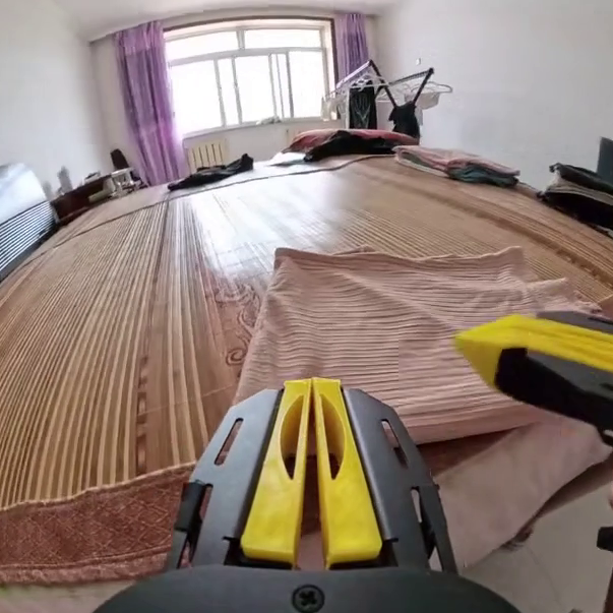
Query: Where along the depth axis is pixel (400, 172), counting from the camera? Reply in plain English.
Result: Pixel (400, 172) lies at roughly 1193 mm from the camera.
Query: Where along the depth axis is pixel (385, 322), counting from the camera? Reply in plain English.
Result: Pixel (385, 322) lies at roughly 329 mm from the camera.
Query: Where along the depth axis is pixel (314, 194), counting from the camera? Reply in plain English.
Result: Pixel (314, 194) lies at roughly 984 mm from the camera.
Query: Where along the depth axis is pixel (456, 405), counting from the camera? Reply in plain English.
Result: Pixel (456, 405) lies at roughly 219 mm from the camera.
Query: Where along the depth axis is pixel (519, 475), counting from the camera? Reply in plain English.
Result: Pixel (519, 475) lies at roughly 183 mm from the camera.
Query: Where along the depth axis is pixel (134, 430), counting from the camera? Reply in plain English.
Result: Pixel (134, 430) lies at roughly 241 mm from the camera.
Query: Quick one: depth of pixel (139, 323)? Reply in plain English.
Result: Looking through the camera, pixel (139, 323) is about 407 mm away.
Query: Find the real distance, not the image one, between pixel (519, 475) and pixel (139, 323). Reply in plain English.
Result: The direct distance between pixel (519, 475) and pixel (139, 323) works out to 519 mm.
